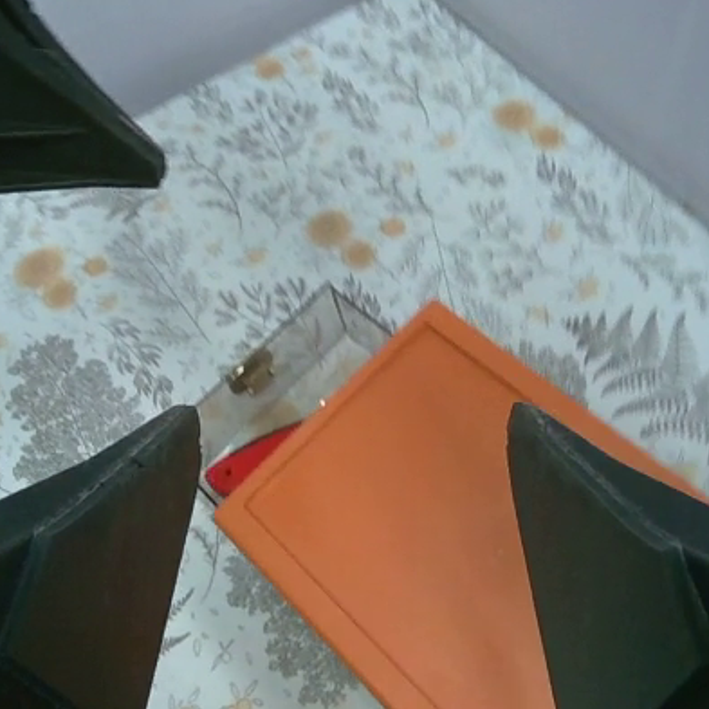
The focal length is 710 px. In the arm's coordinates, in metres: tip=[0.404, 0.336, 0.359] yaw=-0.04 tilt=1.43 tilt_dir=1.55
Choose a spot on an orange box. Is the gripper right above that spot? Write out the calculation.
Orange box: pixel (377, 516)
Spot straight below the gripper: (417, 604)
Error right in the picture ~ -0.017 m
Error up in the picture ~ 0.039 m
Picture right, in the arm's axes = (cos(yaw), sin(yaw)) = (cos(-0.04), sin(-0.04)) = (0.999, -0.040)
Picture up, in the arm's axes = (-sin(yaw), cos(yaw)) = (0.040, 0.999)
Move = error right * picture right + error up * picture up = -0.017 * (0.999, -0.040) + 0.039 * (0.040, 0.999) = (-0.015, 0.040) m
New position = tip + move = (0.404, 0.336) + (-0.015, 0.040) = (0.389, 0.376) m
Length of the move = sqrt((-0.015)**2 + 0.040**2) = 0.043 m
Lined up (within 0.02 m)? 0.043 >= 0.02, so no
